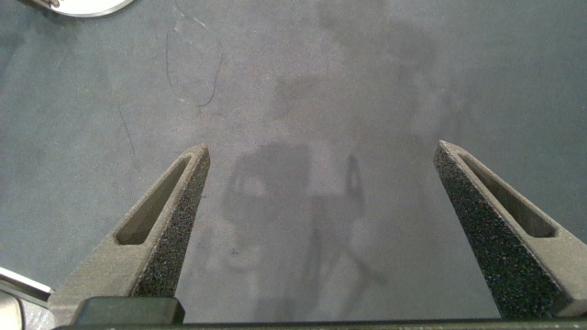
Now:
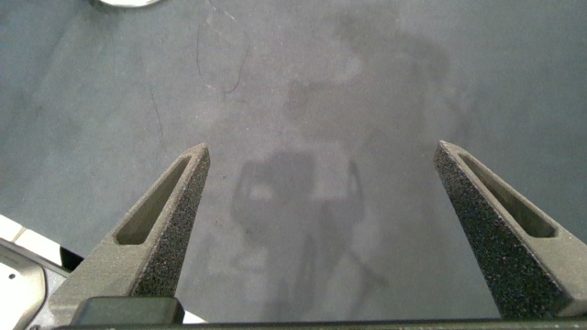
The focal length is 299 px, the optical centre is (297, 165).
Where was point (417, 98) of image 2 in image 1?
[406, 102]
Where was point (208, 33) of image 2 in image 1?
[178, 42]
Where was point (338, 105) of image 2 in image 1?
[323, 114]
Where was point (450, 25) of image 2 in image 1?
[437, 22]
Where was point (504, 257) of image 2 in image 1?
on the gripper
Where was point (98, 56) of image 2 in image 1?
[57, 72]
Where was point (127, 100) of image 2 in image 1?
[93, 119]
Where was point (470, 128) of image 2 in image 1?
[462, 131]
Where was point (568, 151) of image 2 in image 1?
[564, 149]
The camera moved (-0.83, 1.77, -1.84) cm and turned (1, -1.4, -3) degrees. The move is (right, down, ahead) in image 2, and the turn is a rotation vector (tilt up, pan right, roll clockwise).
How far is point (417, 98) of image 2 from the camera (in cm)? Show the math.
Same point in image 1: (406, 102)
Lens distortion: small
With the camera's turn undone = (406, 102) rotated by (-1, 1.4, 3) degrees = (417, 113)
Shift in y = 113 − 98 = 15 px
Pixels from centre = 113 − 165 = -52 px
Depth = (focal length × move down − pixels from centre × move ahead) ÷ shift = (299 × 1.77 − (-52) × (-1.84)) ÷ 15 = (529.23 − 95.68) ÷ 15 = 433.55 ÷ 15 = 28.9 cm
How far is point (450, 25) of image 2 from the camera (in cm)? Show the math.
Same point in image 1: (437, 22)
Lens distortion: small
With the camera's turn undone = (437, 22) rotated by (-1, 1.4, 3) degrees = (452, 34)
Shift in y = 34 − 25 = 9 px, too small to triangulate
Depth ≈ 28.8 cm
